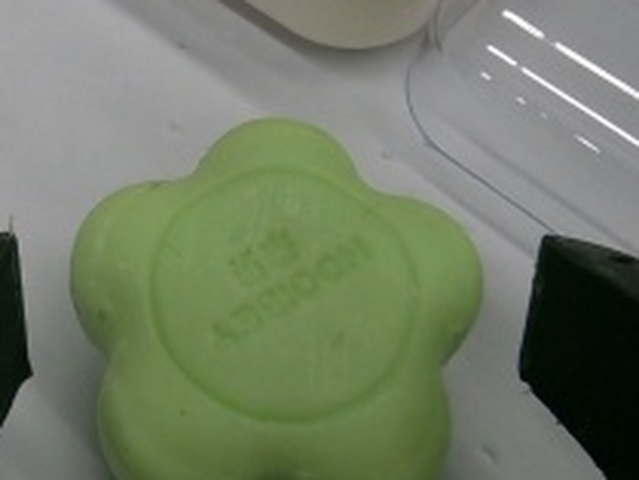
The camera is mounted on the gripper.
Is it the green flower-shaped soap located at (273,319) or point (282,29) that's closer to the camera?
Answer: Looks like the green flower-shaped soap located at (273,319).
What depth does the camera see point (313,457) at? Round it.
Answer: It's roughly 9 cm from the lens.
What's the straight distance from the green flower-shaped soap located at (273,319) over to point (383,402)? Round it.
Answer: Best guess: 2 cm.
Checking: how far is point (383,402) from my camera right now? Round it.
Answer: 9 cm or so.
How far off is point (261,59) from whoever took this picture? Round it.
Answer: 16 cm.
